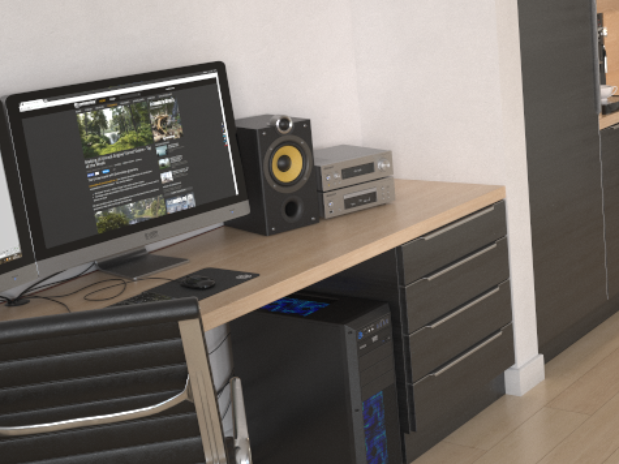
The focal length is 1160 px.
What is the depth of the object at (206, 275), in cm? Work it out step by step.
Opposite edges: (129, 300), (258, 275)
True span ≈ 34.0 cm
Apparent span = √((258 - 129)² + (300 - 275)²) = 131 px
Depth = focal length × true span / apparent span = 1160 × 34.0 / 131 = 301.1 cm
